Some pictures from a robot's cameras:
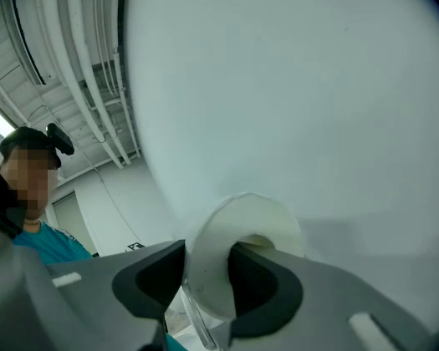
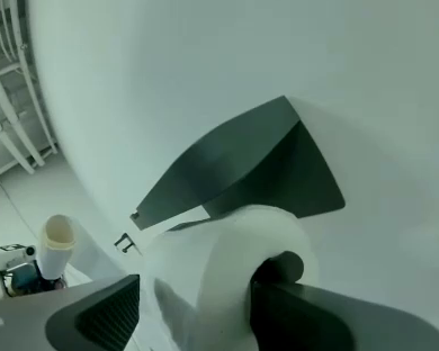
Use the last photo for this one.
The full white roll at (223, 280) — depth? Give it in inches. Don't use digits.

three inches

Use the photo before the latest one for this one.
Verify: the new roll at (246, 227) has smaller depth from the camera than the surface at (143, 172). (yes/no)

yes

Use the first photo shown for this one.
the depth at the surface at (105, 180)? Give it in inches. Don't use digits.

seventy inches

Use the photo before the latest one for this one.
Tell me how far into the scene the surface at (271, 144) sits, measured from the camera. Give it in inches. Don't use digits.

seven inches

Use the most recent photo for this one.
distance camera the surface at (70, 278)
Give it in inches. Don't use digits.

forty-seven inches

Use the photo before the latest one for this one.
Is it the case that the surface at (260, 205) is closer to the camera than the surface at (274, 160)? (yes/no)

yes

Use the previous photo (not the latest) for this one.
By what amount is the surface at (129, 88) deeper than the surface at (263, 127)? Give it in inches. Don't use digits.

thirty inches

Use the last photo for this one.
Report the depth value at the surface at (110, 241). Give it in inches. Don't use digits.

sixty-four inches

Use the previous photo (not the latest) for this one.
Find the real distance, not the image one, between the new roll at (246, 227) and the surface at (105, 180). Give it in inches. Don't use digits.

one hundred five inches

